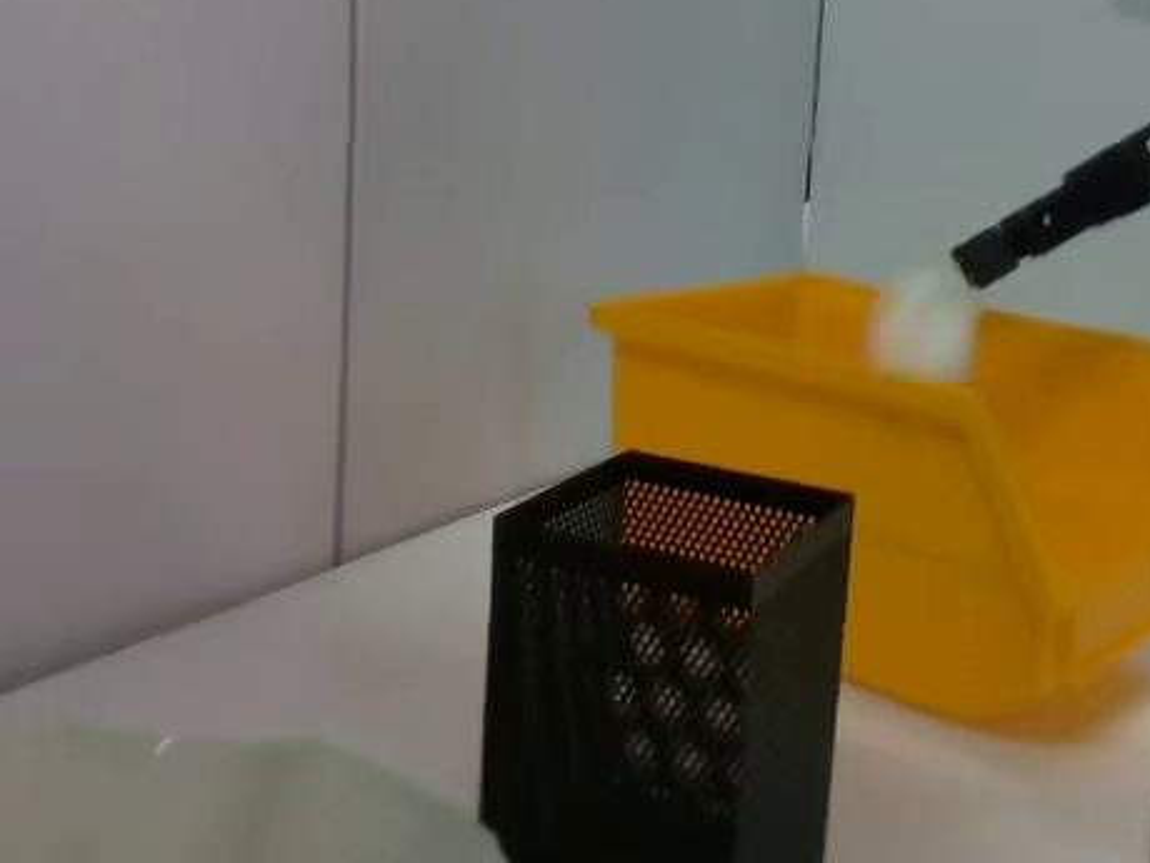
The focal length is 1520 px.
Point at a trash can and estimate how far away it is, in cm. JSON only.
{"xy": [668, 594], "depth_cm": 36.3}
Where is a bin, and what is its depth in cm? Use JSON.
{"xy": [1031, 574], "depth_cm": 49.0}
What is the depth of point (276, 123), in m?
0.566
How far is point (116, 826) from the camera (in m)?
0.359
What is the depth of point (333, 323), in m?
0.607
